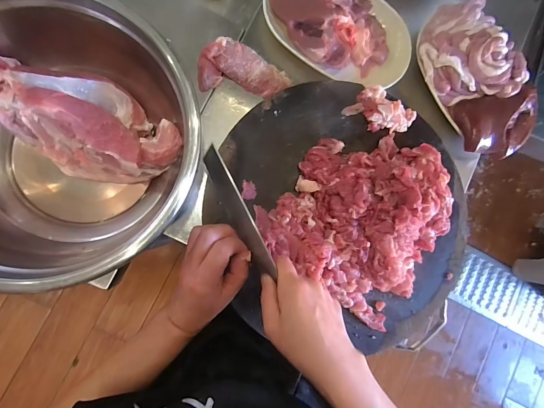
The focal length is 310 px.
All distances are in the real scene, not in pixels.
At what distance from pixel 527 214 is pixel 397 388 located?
37.16 inches

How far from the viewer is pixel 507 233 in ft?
4.410

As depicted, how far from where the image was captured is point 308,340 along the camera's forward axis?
0.273 m

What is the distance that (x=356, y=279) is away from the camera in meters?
0.368

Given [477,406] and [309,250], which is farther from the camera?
[477,406]

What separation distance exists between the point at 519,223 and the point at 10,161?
1.729m

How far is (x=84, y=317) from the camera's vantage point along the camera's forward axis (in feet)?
3.448

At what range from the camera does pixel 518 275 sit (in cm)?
131.9

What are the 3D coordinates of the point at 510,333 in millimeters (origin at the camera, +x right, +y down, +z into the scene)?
(1025, 556, 1320)

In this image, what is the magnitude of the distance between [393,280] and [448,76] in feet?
0.959

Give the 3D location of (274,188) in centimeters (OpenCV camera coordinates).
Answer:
(0.3, -1.9, 38.4)

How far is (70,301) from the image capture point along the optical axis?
1039 mm

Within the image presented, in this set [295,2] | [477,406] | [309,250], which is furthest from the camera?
[477,406]

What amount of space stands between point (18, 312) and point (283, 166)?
109.9 cm

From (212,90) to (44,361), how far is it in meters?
1.126

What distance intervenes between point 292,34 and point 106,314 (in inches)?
42.38

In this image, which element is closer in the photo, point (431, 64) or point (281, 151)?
point (281, 151)

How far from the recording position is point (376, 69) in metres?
0.448

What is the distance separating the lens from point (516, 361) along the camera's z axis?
1337mm

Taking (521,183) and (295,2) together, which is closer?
(295,2)

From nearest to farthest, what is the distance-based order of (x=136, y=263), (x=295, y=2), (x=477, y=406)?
(x=295, y=2)
(x=136, y=263)
(x=477, y=406)

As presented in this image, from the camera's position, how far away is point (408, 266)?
376mm

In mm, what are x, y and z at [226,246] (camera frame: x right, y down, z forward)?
(-47, 44, 320)
